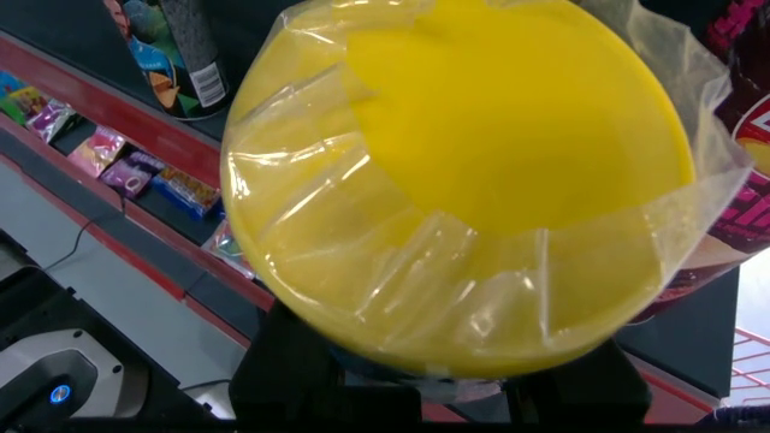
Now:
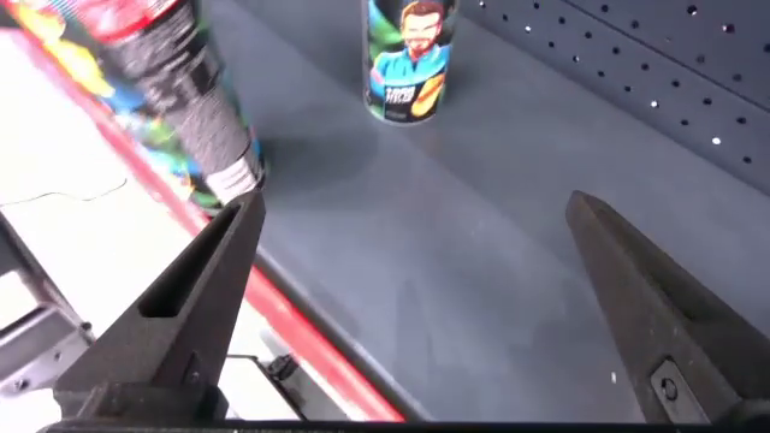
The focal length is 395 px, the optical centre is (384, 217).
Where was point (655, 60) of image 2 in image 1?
out of view
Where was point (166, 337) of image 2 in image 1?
on the gripper
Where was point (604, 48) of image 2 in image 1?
out of view
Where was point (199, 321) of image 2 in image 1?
on the gripper
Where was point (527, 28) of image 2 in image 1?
out of view
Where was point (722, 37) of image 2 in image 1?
out of view
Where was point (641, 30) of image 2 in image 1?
out of view
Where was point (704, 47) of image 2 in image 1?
out of view
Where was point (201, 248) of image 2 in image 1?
on the gripper
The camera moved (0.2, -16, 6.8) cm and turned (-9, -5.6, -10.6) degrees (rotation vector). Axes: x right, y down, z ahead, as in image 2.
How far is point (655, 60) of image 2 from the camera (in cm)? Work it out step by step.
In image 1: out of view, so can't triangulate
Depth ~ 28.9 cm
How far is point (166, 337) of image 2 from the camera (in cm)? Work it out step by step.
In image 1: it moves with the camera, so can't triangulate
Depth ~ 7.0 cm
